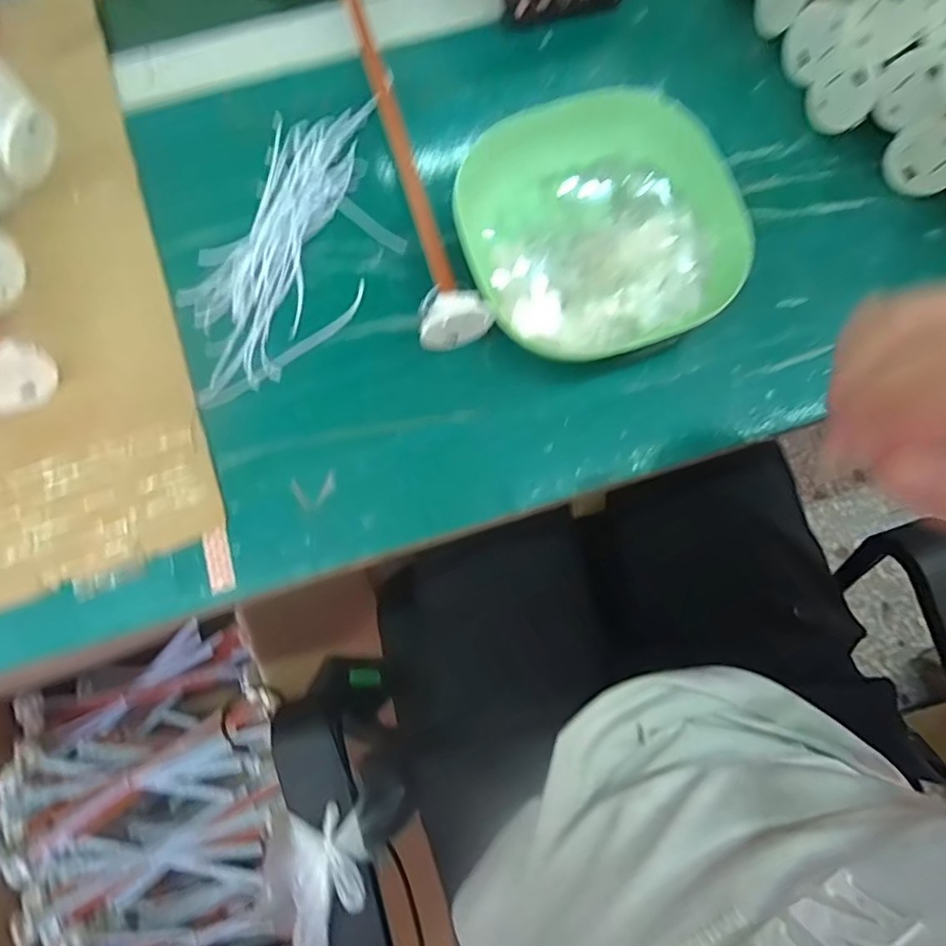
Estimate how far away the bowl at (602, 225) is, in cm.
31.3
